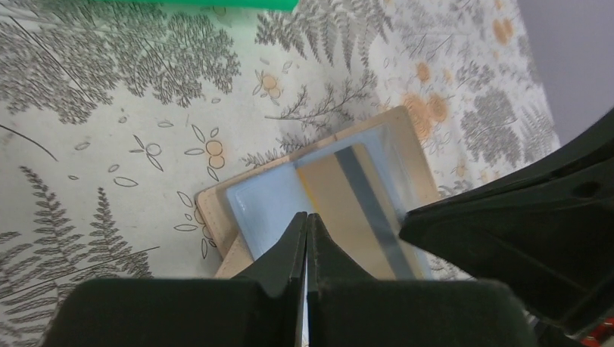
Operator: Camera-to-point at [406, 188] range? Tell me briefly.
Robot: 0.198 m or so.
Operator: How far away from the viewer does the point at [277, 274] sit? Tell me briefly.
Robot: Roughly 0.080 m.
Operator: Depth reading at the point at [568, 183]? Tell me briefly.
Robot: About 0.131 m.
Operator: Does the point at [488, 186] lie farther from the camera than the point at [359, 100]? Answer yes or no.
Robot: No
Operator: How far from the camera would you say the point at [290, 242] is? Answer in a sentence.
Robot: It's roughly 0.105 m from the lens.
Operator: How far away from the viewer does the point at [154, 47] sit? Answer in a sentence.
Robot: That's 0.175 m.
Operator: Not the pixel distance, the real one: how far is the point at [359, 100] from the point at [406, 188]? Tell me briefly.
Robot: 0.094 m or so.
